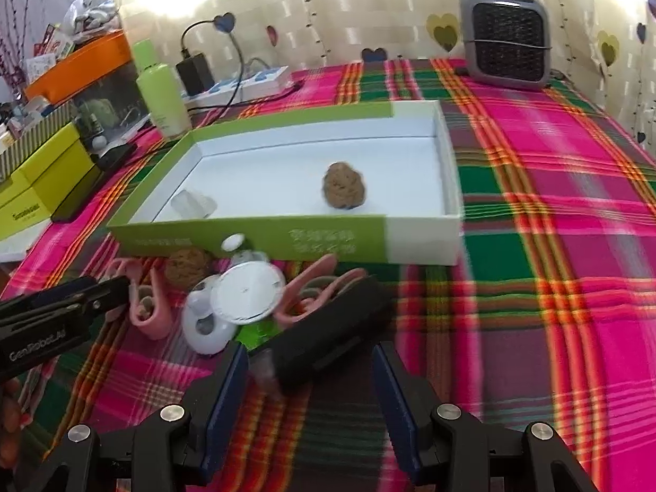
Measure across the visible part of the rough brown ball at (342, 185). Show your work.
Physical span ≈ 2.5 cm
Endpoints: (323, 185), (364, 185)
Apparent span = 364 - 323 = 41 px
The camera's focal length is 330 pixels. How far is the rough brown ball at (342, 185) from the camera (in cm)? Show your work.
Distance from the camera = focal length · physical span / apparent span = 330 · 2.5 / 41 = 20.1 cm
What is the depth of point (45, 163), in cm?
36.2
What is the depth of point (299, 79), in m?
0.458
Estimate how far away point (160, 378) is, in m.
0.160
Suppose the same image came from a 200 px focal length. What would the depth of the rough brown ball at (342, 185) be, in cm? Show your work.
Distance from the camera = focal length · physical span / apparent span = 200 · 2.5 / 41 = 12.2 cm
